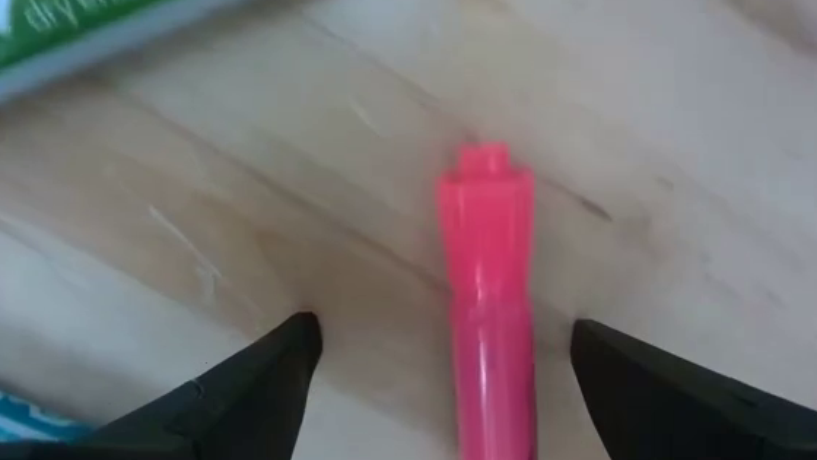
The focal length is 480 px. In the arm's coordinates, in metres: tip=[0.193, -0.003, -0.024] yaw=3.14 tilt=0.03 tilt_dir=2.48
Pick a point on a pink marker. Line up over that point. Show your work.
Pink marker: pixel (486, 189)
Going straight down, the gripper lands at: (440, 335)
Error right in the picture ~ 0.004 m
Error up in the picture ~ 0.038 m
Picture right, in the arm's axes = (cos(yaw), sin(yaw)) = (cos(3.14), sin(3.14)) = (-1.000, 0.002)
Picture up, in the arm's axes = (-sin(yaw), cos(yaw)) = (-0.002, -1.000)
Move = error right * picture right + error up * picture up = 0.004 * (-1.000, 0.002) + 0.038 * (-0.002, -1.000) = (-0.004, -0.038) m
Target = tip + move = (0.193, -0.003) + (-0.004, -0.038) = (0.189, -0.041) m
Distance to move = sqrt((-0.004)**2 + (-0.038)**2) = 0.038 m
Lined up to begin with (within 0.02 m)? 0.038 >= 0.02, so no
